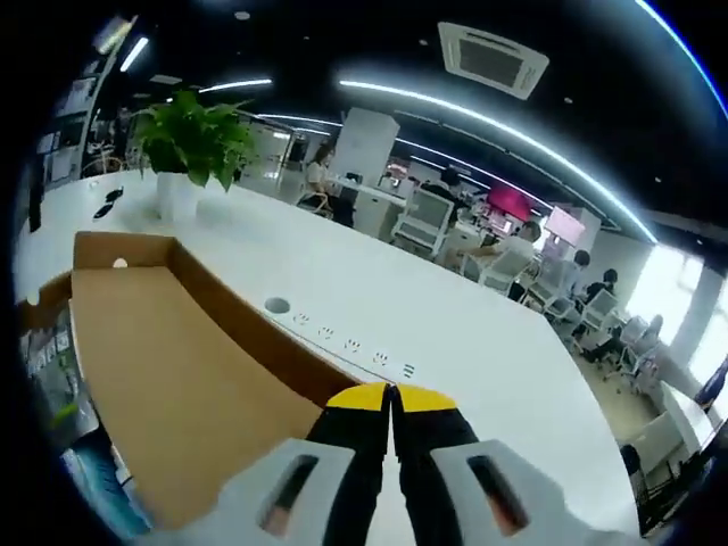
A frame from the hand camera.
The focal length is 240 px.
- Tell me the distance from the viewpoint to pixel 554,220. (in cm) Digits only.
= 252
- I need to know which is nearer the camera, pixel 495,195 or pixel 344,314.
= pixel 344,314
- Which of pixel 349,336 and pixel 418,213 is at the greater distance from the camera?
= pixel 418,213
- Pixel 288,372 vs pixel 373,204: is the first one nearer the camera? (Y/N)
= Y
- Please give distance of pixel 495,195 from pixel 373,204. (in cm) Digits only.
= 160
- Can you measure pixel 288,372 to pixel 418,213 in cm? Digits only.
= 229
